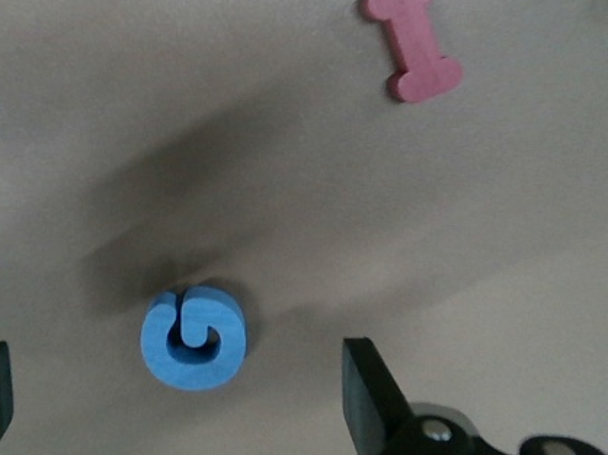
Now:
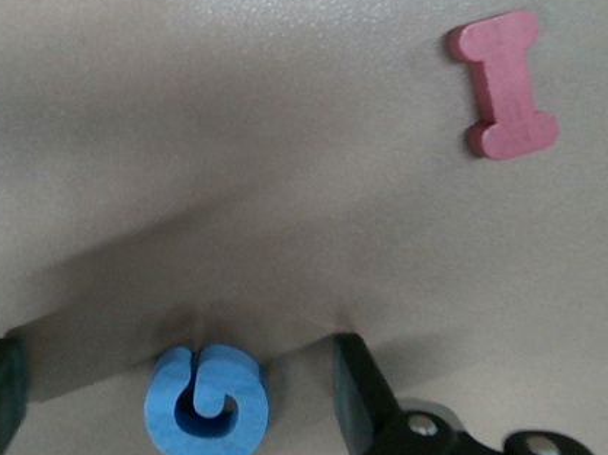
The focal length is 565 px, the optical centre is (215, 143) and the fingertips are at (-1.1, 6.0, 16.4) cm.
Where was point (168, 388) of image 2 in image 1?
[159, 326]
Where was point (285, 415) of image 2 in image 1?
[262, 339]
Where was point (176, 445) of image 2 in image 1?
[171, 373]
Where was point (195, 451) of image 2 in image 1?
[188, 376]
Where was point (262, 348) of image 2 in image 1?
[238, 284]
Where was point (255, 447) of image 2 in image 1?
[237, 368]
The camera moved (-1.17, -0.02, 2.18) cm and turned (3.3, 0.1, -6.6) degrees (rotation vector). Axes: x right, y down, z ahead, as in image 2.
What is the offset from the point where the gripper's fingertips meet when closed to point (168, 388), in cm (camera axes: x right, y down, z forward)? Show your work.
Match in image 1: (159, 326)
Lens distortion: small
Corrected for the turn = (159, 326) rotated by (-3.3, -0.1, 6.6) degrees = (134, 355)
Disparity in x = 134 - 168 = -34 px
Pixels from centre = 134 - 215 = -81 px
Depth = (focal length · move right - pixels from centre · move ahead) / disparity = (565 · (-1.17) - (-81) · 2.18) / (-34) = (-661.05 - (-176.58)) / (-34) = -484.47 / (-34) = 14.2 cm
Right of the camera = (x - centre x) · depth / focal length = (168 - 215) · 14.2 / 565 = -1.2 cm
Down from the camera = (y - centre y) · depth / focal length = (388 - 143) · 14.2 / 565 = 6.2 cm
Offset = (right, down, depth) - fingertips = (-1.2, 6.2, 14.2) - (-1.1, 6.0, 16.4) = (-0.1, 0.2, -2.2) cm
If I closed now, would that point be between the fingertips? yes
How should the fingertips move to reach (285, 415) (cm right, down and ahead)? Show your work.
Match in image 1: (262, 339)
Lens distortion: small
Corrected for the turn = (262, 339) rotated by (-3.3, -0.1, 6.6) degrees = (237, 380)
Disparity in x = 237 - 285 = -48 px
Pixels from centre = 237 - 215 = 22 px
Depth = (focal length · move right - pixels from centre · move ahead) / disparity = (565 · (-1.17) - 22 · 2.18) / (-48) = (-661.05 - 47.96) / (-48) = -709.01 / (-48) = 14.8 cm
Right of the camera = (x - centre x) · depth / focal length = (285 - 215) · 14.8 / 565 = 1.8 cm
Down from the camera = (y - centre y) · depth / focal length = (415 - 143) · 14.8 / 565 = 7.1 cm
Offset = (right, down, depth) - fingertips = (1.8, 7.1, 14.8) - (-1.1, 6.0, 16.4) = (2.9, 1.1, -1.6) cm
If I closed now, would that point be between the fingertips? maybe
